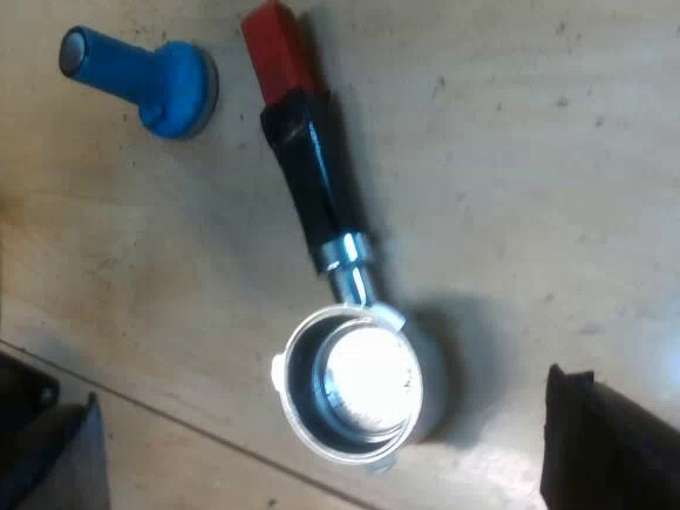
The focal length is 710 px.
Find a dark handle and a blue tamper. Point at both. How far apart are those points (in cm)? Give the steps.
Dark handle: pixel (317, 176), depth ≈ 30.1 cm
Blue tamper: pixel (158, 76), depth ≈ 36.0 cm
Gap in the image plane ≈ 9.9 cm
Depth gap = 36.0 - 30.1 = 5.9 cm
Total distance = √(gap in the image plane² + depth gap²) = √(9.9² + 5.9²) = 11.5 cm
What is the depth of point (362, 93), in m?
0.320
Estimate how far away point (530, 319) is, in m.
0.264
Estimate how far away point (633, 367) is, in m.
0.241
